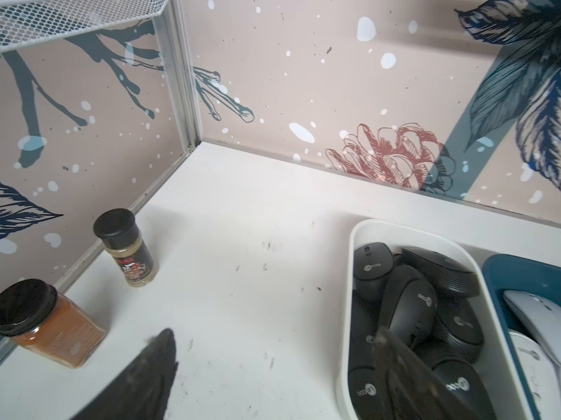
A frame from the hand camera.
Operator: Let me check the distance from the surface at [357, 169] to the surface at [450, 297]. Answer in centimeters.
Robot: 32.2 centimeters
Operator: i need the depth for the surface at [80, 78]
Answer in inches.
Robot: 12.6 inches
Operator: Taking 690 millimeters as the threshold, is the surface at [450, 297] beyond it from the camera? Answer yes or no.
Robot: no
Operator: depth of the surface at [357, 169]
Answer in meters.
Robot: 0.548 meters
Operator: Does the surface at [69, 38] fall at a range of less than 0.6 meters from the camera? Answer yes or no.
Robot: yes
